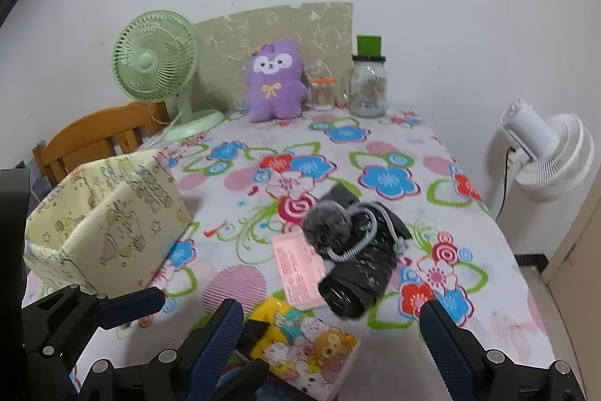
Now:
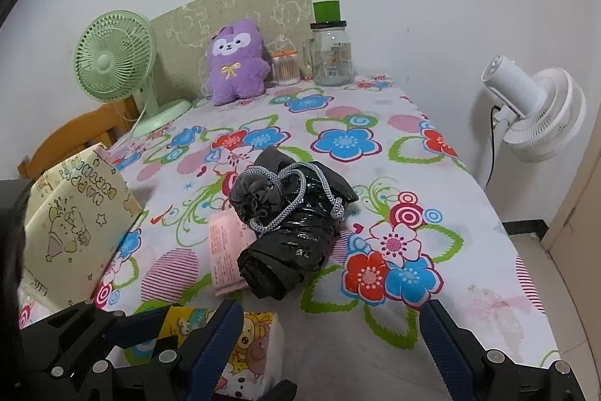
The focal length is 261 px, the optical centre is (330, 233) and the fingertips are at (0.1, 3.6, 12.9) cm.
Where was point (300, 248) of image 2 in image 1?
[372, 277]
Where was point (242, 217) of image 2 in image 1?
[316, 244]
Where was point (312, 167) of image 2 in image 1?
[378, 208]
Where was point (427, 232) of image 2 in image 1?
[461, 268]
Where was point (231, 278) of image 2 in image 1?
[305, 298]
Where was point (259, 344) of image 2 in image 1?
[339, 358]
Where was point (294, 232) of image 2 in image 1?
[367, 263]
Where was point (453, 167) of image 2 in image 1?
[480, 212]
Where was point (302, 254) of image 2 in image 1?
[374, 282]
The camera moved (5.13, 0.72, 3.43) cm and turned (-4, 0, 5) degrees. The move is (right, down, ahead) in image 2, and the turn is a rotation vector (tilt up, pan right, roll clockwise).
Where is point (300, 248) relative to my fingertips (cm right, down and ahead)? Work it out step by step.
Same point in image 1: (372, 277)
Lens distortion: small
Without the rotation = (372, 277) rotated by (4, 0, -5) degrees = (374, 255)
Parallax in x = 374 − 300 = 74 px
Pixels from centre = 374 − 330 = 44 px
Depth = (focal length × move right − pixels from centre × move ahead) ÷ parallax = (261 × 5.13 − 44 × 3.43) ÷ 74 = (1338.93 − 150.92) ÷ 74 = 1188.01 ÷ 74 = 16.1 cm
Right of the camera = (x − centre x) × depth ÷ focal length = (300 − 330) × 16.1 ÷ 261 = -1.9 cm
Down from the camera = (y − centre y) × depth ÷ focal length = (248 − 233) × 16.1 ÷ 261 = 0.9 cm
From the fingertips = (right, down, depth) − fingertips = (-1.9, 0.9, 16.1) − (0.1, 3.6, 12.9) = (-2.0, -2.7, 3.2) cm
Between the fingers? no
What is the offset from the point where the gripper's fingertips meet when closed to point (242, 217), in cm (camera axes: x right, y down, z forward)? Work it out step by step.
Same point in image 1: (316, 244)
Lens distortion: small
Without the rotation = (316, 244) rotated by (4, 0, -5) degrees = (316, 227)
Parallax in x = 316 − 242 = 74 px
Pixels from centre = 316 − 330 = -14 px
Depth = (focal length × move right − pixels from centre × move ahead) ÷ parallax = (261 × 5.13 − (-14) × 3.43) ÷ 74 = (1338.93 − (-48.02)) ÷ 74 = 1386.95 ÷ 74 = 18.7 cm
Right of the camera ≈ -6.6 cm
Down from the camera ≈ -1.2 cm
From the fingertips = (right, down, depth) − fingertips = (-6.6, -1.2, 18.7) − (0.1, 3.6, 12.9) = (-6.7, -4.8, 5.8) cm
Between the fingers? no
